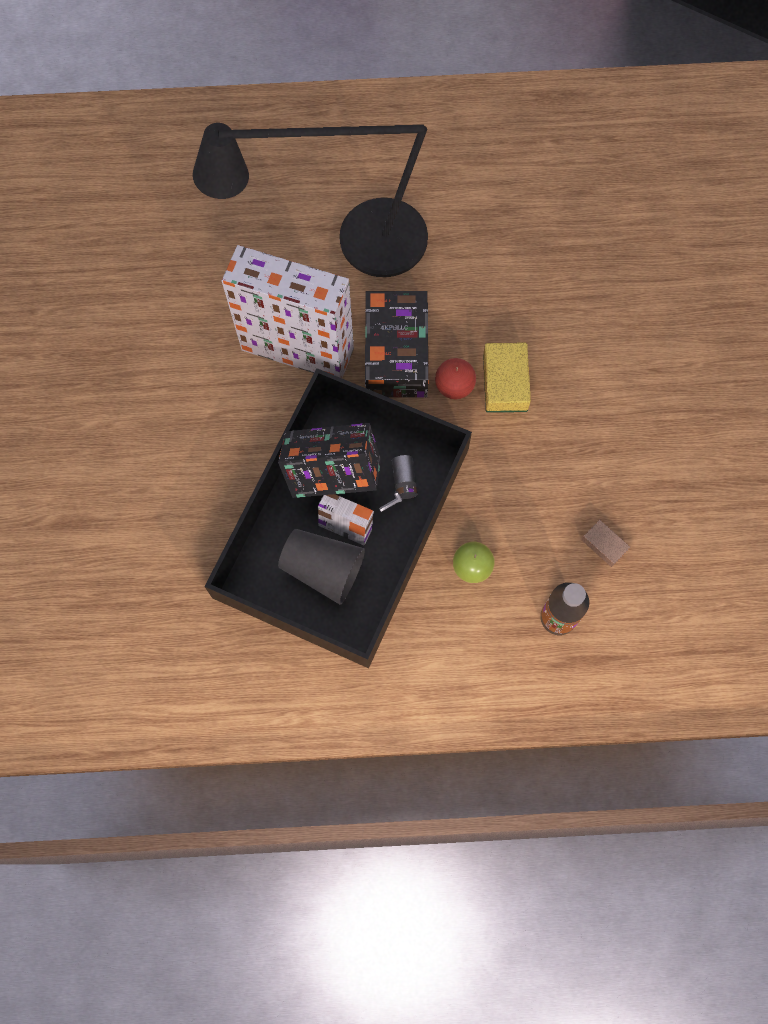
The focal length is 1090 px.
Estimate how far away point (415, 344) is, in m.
1.702
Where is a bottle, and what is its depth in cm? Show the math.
Position in the image: (564, 608)
Edge pixels: (549, 598), (580, 619)
Size in the image = √((580 - 549)² + (619 - 598)²) = 37 px
True size ≈ 5.2 cm
Distance from the camera = focal length × true size / size in the image = 1090 × 5.2 / 37 = 153.2 cm
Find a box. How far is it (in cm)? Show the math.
Position in the image: (605, 543)
Edge pixels: (590, 529), (620, 556)
Size in the image = √((620 - 590)² + (556 - 529)²) = 40 px
True size ≈ 6.1 cm
Distance from the camera = focal length × true size / size in the image = 1090 × 6.1 / 40 = 166.2 cm
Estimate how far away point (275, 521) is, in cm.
168.1
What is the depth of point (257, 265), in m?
1.567
